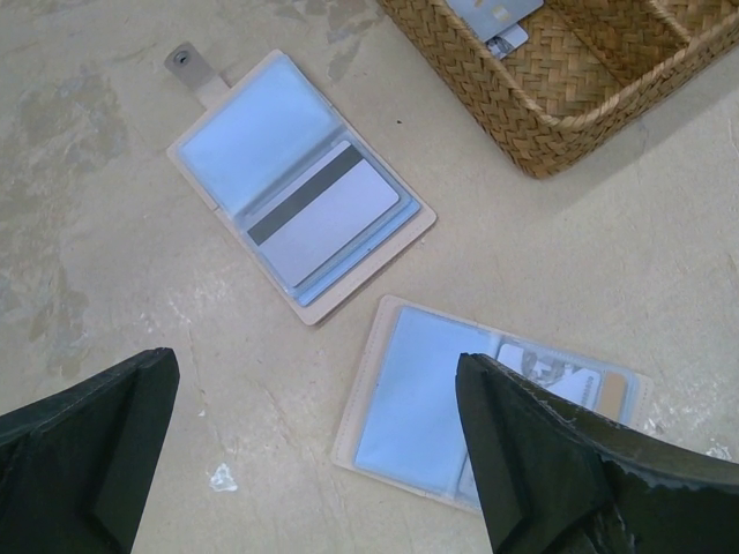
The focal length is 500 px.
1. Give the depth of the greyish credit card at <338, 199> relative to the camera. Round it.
31cm
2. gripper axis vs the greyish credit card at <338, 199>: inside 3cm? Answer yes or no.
no
